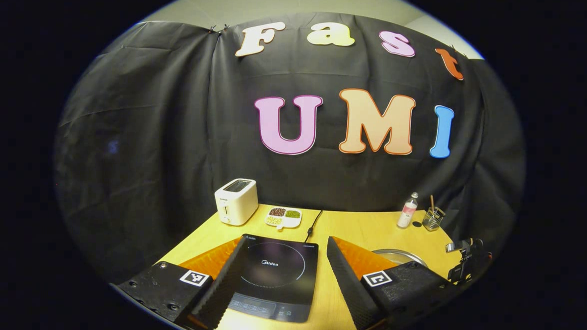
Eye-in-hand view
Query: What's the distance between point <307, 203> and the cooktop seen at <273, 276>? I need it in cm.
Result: About 44.0 centimetres.
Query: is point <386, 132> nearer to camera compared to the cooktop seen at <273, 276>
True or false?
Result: false
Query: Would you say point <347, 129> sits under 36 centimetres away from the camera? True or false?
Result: false
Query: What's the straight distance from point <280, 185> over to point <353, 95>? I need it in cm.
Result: That's roughly 53.8 centimetres.
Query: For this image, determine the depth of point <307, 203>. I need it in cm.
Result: Roughly 71.0 centimetres.
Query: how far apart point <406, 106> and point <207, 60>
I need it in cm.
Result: Best guess: 104.9 centimetres.
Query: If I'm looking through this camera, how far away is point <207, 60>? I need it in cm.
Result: The camera is 62.0 centimetres from point <207, 60>.
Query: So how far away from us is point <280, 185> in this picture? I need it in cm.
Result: Maybe 71.3 centimetres.
